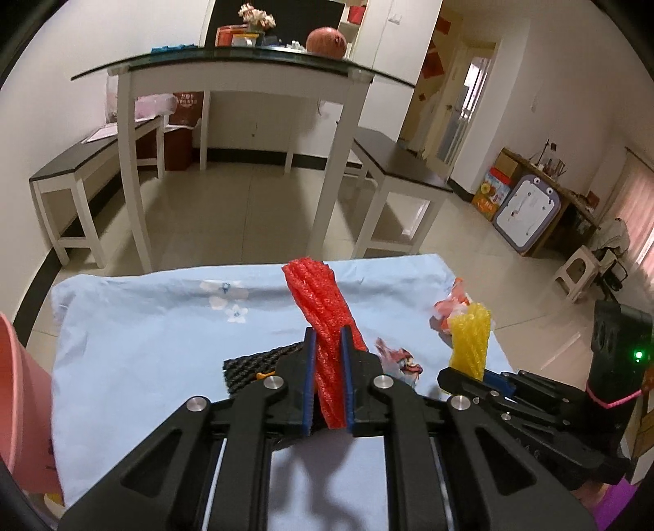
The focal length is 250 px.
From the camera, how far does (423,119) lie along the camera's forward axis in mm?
2654

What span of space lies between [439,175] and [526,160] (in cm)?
114.0

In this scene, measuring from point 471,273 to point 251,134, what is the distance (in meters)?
1.701

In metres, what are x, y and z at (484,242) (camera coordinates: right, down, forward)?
(1.243, -0.217, 1.721)

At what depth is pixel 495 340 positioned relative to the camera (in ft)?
0.879

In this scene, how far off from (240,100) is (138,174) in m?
0.846

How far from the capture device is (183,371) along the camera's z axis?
176mm

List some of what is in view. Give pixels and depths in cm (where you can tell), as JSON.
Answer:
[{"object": "flower arrangement", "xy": [256, 16]}, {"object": "floral light-blue cloth", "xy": [163, 326], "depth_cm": 19.5}, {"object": "white plastic stool", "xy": [576, 271]}, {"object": "round reddish-brown ball", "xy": [325, 41]}, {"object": "doorway", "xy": [466, 97], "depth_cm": 229.3}]

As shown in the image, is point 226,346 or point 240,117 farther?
point 240,117

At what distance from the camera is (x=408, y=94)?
57.76 inches

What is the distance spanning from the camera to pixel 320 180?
167.4 centimetres

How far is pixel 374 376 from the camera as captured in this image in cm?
8.1

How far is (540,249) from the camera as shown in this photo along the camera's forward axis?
180.9 cm

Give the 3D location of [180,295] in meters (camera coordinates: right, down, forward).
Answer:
(-0.145, 0.026, 0.216)

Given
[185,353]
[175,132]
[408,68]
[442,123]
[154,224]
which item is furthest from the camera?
[442,123]

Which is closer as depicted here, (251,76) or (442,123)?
(251,76)

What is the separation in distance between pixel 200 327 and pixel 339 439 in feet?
0.518

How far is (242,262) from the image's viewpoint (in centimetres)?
96.9
